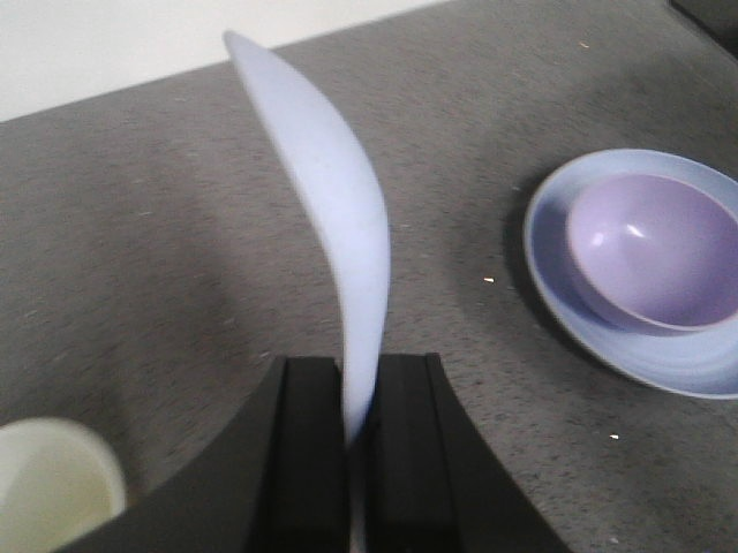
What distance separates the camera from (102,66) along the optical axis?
531mm

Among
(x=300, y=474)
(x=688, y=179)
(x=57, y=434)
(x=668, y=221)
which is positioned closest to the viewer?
(x=300, y=474)

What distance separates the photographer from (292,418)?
3.78 inches

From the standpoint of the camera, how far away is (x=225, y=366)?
412mm

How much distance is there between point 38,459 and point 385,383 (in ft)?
0.76

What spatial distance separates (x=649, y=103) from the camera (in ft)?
1.92

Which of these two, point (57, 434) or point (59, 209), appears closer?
point (57, 434)

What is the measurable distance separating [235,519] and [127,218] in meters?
0.46

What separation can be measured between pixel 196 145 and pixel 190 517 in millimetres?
497

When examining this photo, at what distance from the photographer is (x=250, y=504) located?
0.07 m

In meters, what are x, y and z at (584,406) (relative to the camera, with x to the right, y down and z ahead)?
(0.162, 0.108, 0.405)

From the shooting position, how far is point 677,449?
0.39 meters

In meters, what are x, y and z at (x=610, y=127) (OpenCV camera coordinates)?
(0.251, -0.123, 0.561)

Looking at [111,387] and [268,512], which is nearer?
[268,512]

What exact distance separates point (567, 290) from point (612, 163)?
14.2cm

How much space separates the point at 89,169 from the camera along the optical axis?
1.671 feet

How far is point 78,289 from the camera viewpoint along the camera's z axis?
0.44 metres

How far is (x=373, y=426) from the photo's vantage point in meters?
0.10

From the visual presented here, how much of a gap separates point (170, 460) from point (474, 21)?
1.806 ft

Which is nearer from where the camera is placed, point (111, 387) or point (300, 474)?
point (300, 474)

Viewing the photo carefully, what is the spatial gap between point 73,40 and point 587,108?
1.595ft

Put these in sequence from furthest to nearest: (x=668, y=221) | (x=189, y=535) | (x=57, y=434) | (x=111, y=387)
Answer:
(x=668, y=221)
(x=111, y=387)
(x=57, y=434)
(x=189, y=535)

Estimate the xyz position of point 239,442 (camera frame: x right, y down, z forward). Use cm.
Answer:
(-1.7, 2.8, 8.4)
